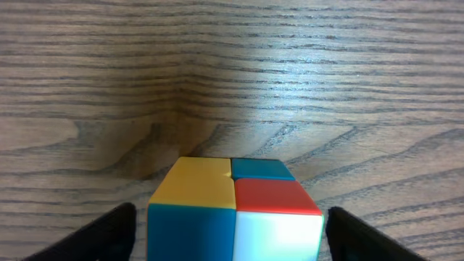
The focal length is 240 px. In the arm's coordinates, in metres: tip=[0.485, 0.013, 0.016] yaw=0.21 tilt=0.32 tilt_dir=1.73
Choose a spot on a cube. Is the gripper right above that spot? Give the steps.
Cube: at (217, 180)
Spot straight below the gripper: (230, 214)
Gap right in the image: about -0.004 m
Gap up in the image: about 0.017 m
Image right, in the arm's axes = (cos(yaw), sin(yaw)) = (cos(0.21), sin(0.21)) = (0.978, 0.208)
Image up, in the arm's axes = (-sin(yaw), cos(yaw)) = (-0.208, 0.978)
Move = gap right * image right + gap up * image up = -0.004 * (0.978, 0.208) + 0.017 * (-0.208, 0.978) = (-0.007, 0.016) m
Target = tip + move = (0.485, 0.013) + (-0.007, 0.016) = (0.478, 0.029) m
Length of the move = sqrt((-0.007)^2 + 0.016^2) = 0.017 m
Lined up (within 0.02 m)? 0.017 < 0.02, so yes
